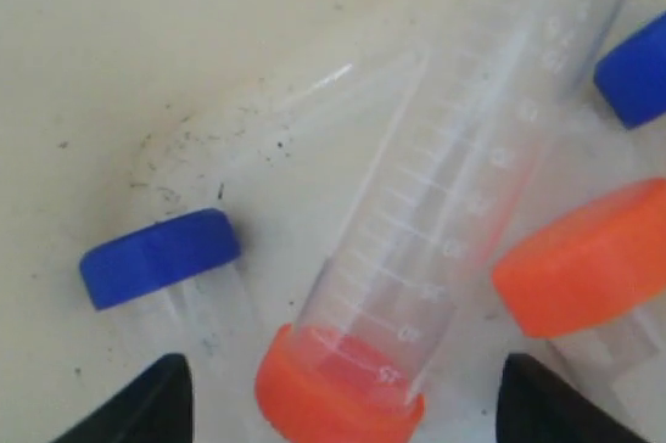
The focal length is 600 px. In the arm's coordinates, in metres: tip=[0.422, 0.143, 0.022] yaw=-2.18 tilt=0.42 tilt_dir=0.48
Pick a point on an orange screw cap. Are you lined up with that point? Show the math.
Orange screw cap: pixel (340, 410)
Spot straight below the gripper: (349, 396)
Offset right in the image ≈ 0.002 m
Offset up in the image ≈ 0.001 m
Image right, in the arm's axes = (cos(yaw), sin(yaw)) = (cos(-2.18), sin(-2.18)) = (-0.572, -0.820)
Image up, in the arm's axes = (-sin(yaw), cos(yaw)) = (0.820, -0.572)
Move = offset right × image right + offset up × image up = 0.002 × (-0.572, -0.820) + 0.001 × (0.820, -0.572) = (0.000, -0.002) m
New position = tip + move = (0.422, 0.143) + (0.000, -0.002) = (0.422, 0.141) m
Length of the move = √(0.000² + (-0.002)²) = 0.002 m
Lined up (within 0.02 m)? 0.002 < 0.02, so yes
